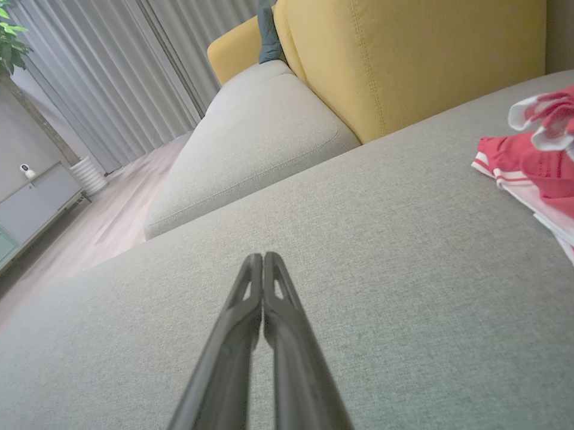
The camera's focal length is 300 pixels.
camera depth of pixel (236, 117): 40.7 inches
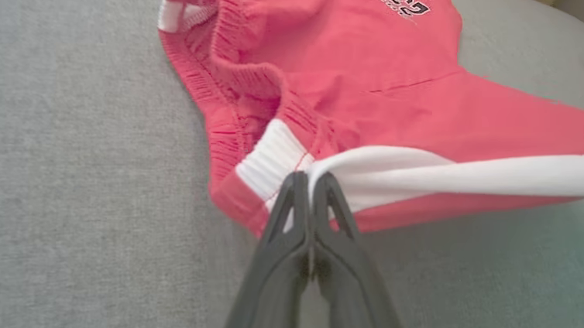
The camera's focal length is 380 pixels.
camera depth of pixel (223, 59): 7.7 inches
